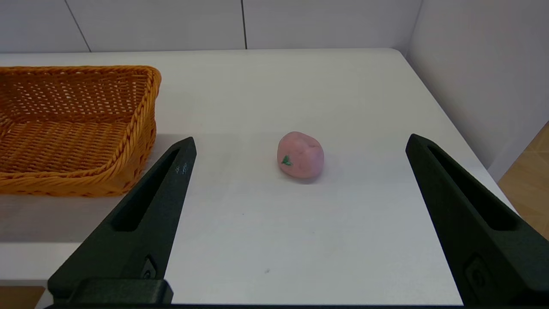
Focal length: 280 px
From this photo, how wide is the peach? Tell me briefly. It's about 5.6 centimetres across.
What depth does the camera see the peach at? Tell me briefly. The depth is 31.6 centimetres.
